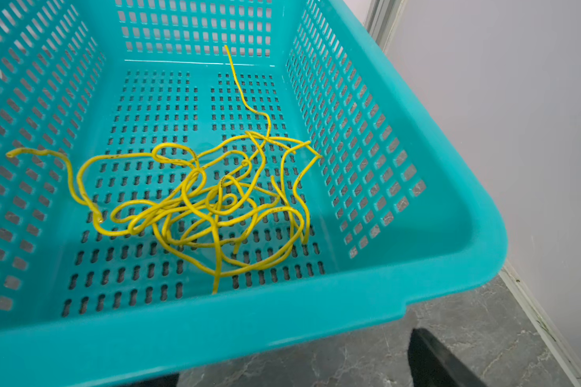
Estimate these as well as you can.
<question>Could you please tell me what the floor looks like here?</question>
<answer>The floor is grey with a mottled, stone-like look.</answer>
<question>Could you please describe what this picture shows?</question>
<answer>A tangled yellow cord lies inside a teal plastic basket with perforated sides and base, with a grey floor and a pale wall visible beyond it.</answer>
<question>To point my fingers straight at the teal basket at (198, 334), up or down in my image?</question>
<answer>up</answer>
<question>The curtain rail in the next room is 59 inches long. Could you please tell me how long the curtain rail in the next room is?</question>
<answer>The curtain rail in the next room is 59 inches long.</answer>
